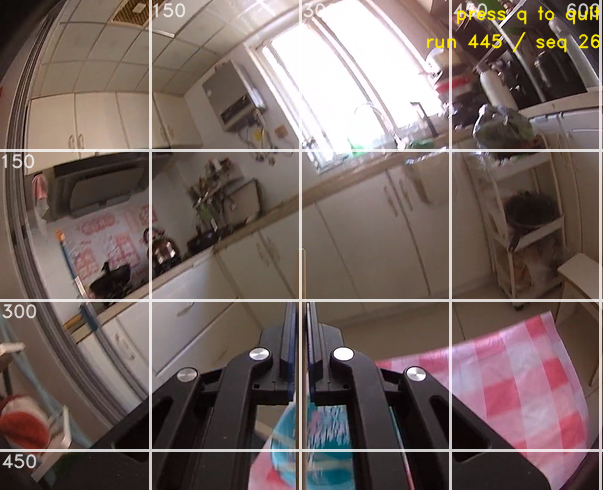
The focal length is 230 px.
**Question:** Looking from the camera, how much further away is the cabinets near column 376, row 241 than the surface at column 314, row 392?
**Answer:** 1.00 m

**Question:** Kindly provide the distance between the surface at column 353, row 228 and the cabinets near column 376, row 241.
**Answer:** 0.13 m

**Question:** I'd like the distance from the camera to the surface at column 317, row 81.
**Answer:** 1.39 m

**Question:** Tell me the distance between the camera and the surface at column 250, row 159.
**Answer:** 1.70 m

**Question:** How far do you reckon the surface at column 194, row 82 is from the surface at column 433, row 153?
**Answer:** 2.15 m

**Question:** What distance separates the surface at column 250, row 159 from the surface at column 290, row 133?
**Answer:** 0.38 m

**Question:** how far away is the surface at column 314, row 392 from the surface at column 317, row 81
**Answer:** 1.87 m

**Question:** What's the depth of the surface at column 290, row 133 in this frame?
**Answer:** 1.54 m

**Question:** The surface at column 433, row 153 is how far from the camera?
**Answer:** 0.71 m

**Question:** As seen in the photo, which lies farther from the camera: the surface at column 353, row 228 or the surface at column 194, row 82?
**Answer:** the surface at column 194, row 82

